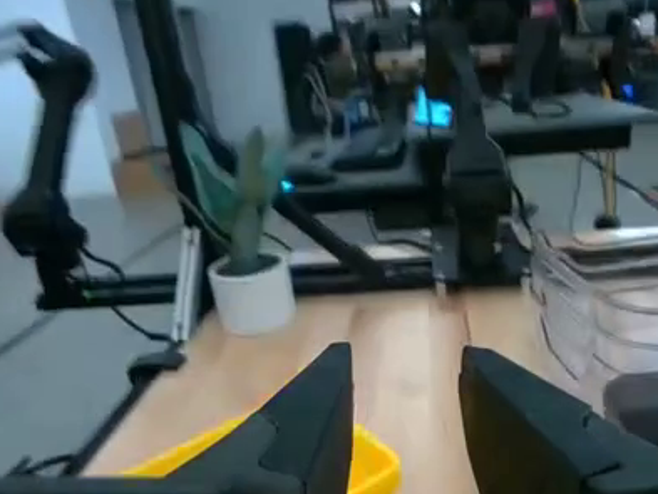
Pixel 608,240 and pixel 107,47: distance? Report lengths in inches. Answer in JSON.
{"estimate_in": 169.9}
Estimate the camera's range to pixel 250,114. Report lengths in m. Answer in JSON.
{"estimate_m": 4.631}
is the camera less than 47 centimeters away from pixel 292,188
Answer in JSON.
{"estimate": false}
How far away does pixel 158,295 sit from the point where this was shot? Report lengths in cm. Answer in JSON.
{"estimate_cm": 78.2}
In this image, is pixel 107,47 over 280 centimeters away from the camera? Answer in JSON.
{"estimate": true}
